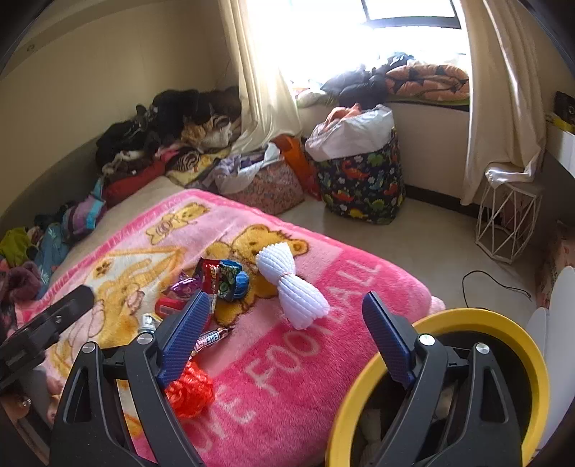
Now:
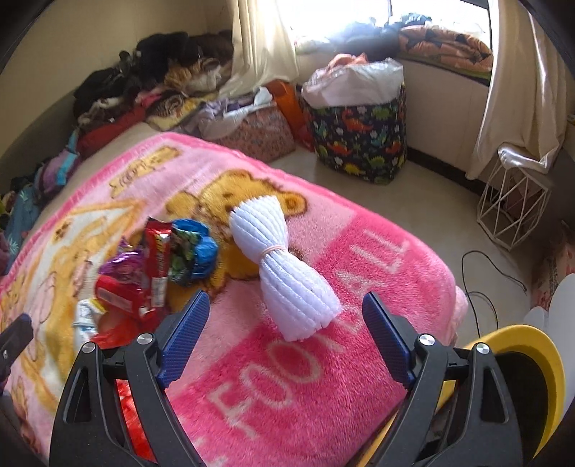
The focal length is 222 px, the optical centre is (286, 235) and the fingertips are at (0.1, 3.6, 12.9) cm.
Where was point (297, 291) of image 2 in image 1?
[300, 296]
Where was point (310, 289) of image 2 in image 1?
[308, 294]
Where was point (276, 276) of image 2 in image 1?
[288, 288]
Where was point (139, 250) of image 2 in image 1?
[196, 277]
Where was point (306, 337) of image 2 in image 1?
[307, 325]
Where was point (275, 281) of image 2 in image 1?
[287, 291]
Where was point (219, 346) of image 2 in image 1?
[252, 337]
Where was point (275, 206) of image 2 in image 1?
[286, 249]
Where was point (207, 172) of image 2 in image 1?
[235, 227]
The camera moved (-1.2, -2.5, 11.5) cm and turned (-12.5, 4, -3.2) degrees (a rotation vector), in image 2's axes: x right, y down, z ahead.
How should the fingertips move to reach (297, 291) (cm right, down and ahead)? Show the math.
In image 1: (300, 296)
Lens distortion: small
Without the rotation = (300, 296) rotated by (12.5, -4, 3.2) degrees = (282, 246)
Shift in y = 246 - 291 = -45 px
Pixels from centre = 246 - 235 = 11 px
Depth = (focal length * move down - pixels from centre * move ahead) / shift = (222 * (-2.5) - 11 * 11.5) / (-45) = (-555 - 126.5) / (-45) = -681.5 / (-45) = 15.1 cm
Right of the camera = (x - centre x) * depth / focal length = (297 - 286) * 15.1 / 222 = 0.7 cm
Down from the camera = (y - centre y) * depth / focal length = (291 - 235) * 15.1 / 222 = 3.8 cm
From the fingertips = (right, down, depth) - fingertips = (0.7, 3.8, 15.1) - (0.1, 3.6, 12.9) = (0.6, 0.2, 2.2) cm
Is that point where the fingertips would close? no
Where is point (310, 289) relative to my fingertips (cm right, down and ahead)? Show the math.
In image 1: (308, 294)
Lens distortion: small
Without the rotation = (308, 294) rotated by (12.5, -4, 3.2) degrees = (290, 245)
Shift in y = 245 - 289 = -44 px
Pixels from centre = 245 - 235 = 10 px
Depth = (focal length * move down - pixels from centre * move ahead) / shift = (222 * (-2.5) - 10 * 11.5) / (-44) = (-555 - 115) / (-44) = -670 / (-44) = 15.2 cm
Right of the camera = (x - centre x) * depth / focal length = (310 - 286) * 15.2 / 222 = 1.6 cm
Down from the camera = (y - centre y) * depth / focal length = (289 - 235) * 15.2 / 222 = 3.7 cm
From the fingertips = (right, down, depth) - fingertips = (1.6, 3.7, 15.2) - (0.1, 3.6, 12.9) = (1.5, 0.1, 2.3) cm
Is that point where the fingertips would close? no
